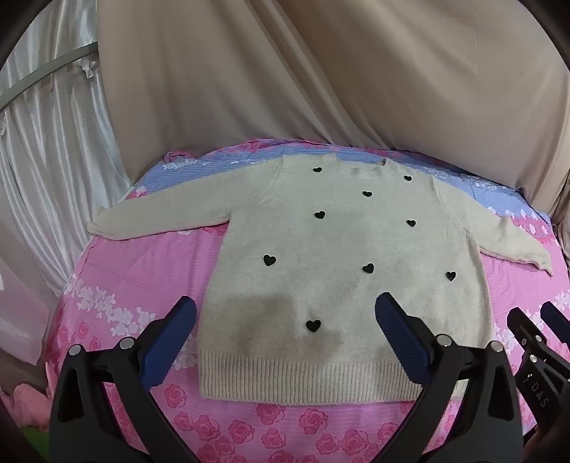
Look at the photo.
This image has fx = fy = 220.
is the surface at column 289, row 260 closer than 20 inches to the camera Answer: yes
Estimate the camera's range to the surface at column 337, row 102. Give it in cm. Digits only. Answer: 45.7
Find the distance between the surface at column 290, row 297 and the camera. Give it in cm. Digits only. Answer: 30.0
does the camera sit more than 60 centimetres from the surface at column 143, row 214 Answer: no
